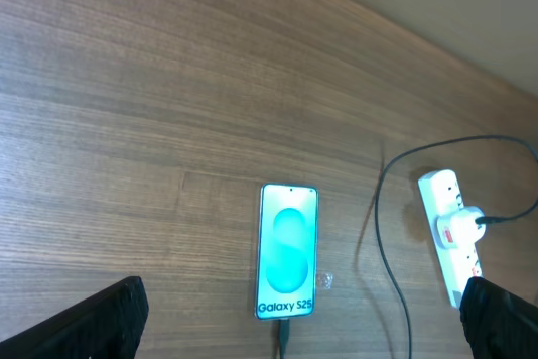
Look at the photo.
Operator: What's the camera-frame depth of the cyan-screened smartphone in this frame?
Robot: Around 36.0 centimetres.
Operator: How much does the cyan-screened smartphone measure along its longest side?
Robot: Around 14.5 centimetres.
